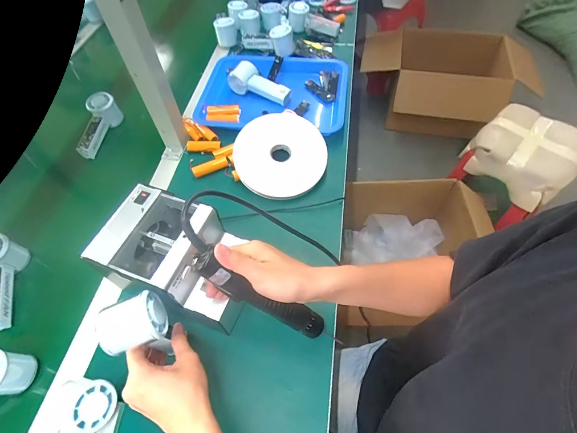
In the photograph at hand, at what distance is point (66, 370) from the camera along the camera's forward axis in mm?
442

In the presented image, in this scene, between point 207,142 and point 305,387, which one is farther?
point 207,142

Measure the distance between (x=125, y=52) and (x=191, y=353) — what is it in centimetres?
47.3

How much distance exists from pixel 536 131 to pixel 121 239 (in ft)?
4.198

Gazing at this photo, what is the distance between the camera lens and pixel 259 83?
734 mm

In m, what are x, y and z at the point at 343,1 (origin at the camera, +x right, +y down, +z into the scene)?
(0.173, -0.678, 0.998)

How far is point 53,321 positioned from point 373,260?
1.030 m

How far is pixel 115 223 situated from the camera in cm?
41.3

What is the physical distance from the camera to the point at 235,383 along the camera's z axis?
0.436m

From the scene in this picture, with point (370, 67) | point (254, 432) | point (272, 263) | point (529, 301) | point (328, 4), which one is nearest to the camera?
point (529, 301)

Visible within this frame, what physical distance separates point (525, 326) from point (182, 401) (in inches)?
13.18

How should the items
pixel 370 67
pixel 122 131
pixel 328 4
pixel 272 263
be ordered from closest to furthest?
1. pixel 272 263
2. pixel 122 131
3. pixel 328 4
4. pixel 370 67

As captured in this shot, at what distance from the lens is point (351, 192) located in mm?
1174

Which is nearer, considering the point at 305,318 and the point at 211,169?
the point at 305,318

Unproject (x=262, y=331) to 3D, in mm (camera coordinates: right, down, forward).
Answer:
(-38, 171, 468)

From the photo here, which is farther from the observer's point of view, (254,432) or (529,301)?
(254,432)

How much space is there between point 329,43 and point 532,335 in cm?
87.4

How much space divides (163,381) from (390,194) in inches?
38.81

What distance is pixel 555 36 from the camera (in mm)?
2026

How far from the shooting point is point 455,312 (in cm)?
35.5

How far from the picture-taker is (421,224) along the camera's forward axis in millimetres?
1219

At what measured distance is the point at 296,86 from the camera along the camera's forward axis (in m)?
0.772

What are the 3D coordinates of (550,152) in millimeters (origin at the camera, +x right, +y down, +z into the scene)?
(843, -206, 1019)
